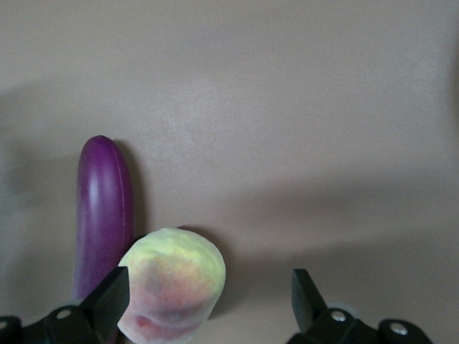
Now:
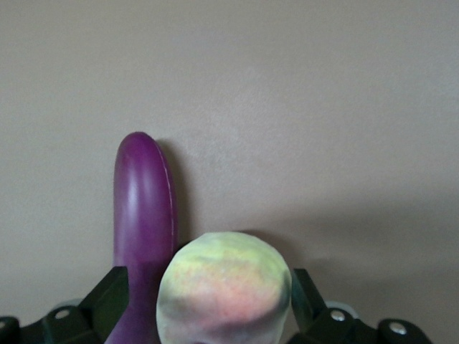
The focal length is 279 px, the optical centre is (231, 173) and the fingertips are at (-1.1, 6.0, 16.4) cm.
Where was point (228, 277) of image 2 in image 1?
[172, 271]
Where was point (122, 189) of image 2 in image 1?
[84, 187]
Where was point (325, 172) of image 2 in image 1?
[274, 169]
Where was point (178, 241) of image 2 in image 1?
[135, 231]
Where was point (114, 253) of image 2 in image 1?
[77, 242]
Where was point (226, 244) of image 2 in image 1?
[177, 243]
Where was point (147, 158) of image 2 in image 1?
[106, 159]
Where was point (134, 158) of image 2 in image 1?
[95, 159]
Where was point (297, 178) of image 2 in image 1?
[243, 177]
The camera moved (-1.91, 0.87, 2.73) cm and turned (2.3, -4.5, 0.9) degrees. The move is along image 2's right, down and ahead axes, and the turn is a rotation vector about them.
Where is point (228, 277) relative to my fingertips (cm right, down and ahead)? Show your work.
Same point in image 1: (172, 271)
Lens distortion: small
With the camera's turn undone = (172, 271) rotated by (-2.3, 4.5, -0.9) degrees = (195, 283)
Shift in x = 195 - 228 = -33 px
Pixels from centre = 195 - 231 = -36 px
Depth = (focal length × move right - pixels from centre × move ahead) / shift = (279 × (-1.91) - (-36) × 2.73) / (-33) = (-532.89 - (-98.28)) / (-33) = -434.61 / (-33) = 13.2 cm
Right of the camera = (x - centre x) × depth / focal length = (228 - 231) × 13.2 / 279 = -0.1 cm
Down from the camera = (y - centre y) × depth / focal length = (277 - 173) × 13.2 / 279 = 4.9 cm
Offset = (right, down, depth) - fingertips = (-0.1, 4.9, 13.2) - (-1.1, 6.0, 16.4) = (1.0, -1.1, -3.2) cm
Between the fingers? maybe
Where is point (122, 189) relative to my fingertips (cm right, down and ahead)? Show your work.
Same point in image 1: (84, 187)
Lens distortion: small, but there's too little parallax to triangulate reliably
Estimated depth ≈ 17.4 cm
Right of the camera = (x - centre x) × depth / focal length = (122 - 231) × 17.4 / 279 = -6.8 cm
Down from the camera = (y - centre y) × depth / focal length = (189 - 173) × 17.4 / 279 = 1.0 cm
Offset = (right, down, depth) - fingertips = (-6.8, 1.0, 17.4) - (-1.1, 6.0, 16.4) = (-5.7, -5.0, 1.0) cm
Between the fingers? no
